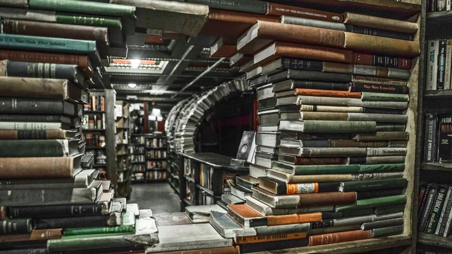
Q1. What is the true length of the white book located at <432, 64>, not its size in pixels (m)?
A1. Around 0.23 m, longest side.

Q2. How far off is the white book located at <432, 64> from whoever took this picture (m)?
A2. It's roughly 1.66 m from the lens.

